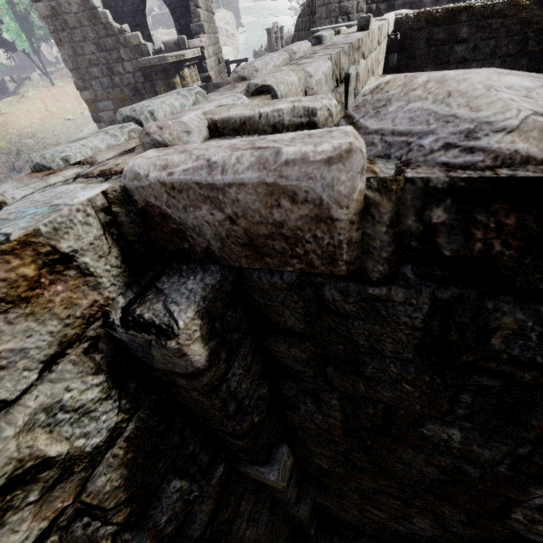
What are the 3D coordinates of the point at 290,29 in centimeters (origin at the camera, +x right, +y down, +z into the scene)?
(429, -5445, 6103)

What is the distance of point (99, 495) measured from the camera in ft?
3.04

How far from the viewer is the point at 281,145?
0.66 metres

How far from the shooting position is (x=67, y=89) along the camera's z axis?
4122 centimetres

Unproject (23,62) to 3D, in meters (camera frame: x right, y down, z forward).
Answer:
(-53.84, -45.38, 58.91)

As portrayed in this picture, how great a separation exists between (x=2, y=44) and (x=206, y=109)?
2379 inches

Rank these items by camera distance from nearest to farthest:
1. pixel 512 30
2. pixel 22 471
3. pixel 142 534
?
pixel 22 471, pixel 142 534, pixel 512 30

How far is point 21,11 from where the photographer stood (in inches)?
1404

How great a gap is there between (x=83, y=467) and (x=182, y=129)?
121 centimetres

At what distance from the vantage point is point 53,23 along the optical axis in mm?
10750

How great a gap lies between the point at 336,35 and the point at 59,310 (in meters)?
6.60

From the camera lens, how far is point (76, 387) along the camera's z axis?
2.66 feet

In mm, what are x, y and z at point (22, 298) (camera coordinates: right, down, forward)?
(-606, 65, 661)

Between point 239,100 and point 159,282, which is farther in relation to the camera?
point 239,100

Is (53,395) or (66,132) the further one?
(66,132)

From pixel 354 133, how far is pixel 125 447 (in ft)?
4.19

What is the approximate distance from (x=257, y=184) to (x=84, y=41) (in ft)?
52.2

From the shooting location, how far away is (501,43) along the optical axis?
6.79 m

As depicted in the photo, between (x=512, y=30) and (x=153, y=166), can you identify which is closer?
(x=153, y=166)

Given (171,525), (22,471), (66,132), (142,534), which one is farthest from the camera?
(66,132)

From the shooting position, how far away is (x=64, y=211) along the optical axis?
2.36ft

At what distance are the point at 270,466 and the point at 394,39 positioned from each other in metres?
9.71

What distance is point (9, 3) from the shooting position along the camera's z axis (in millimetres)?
35125
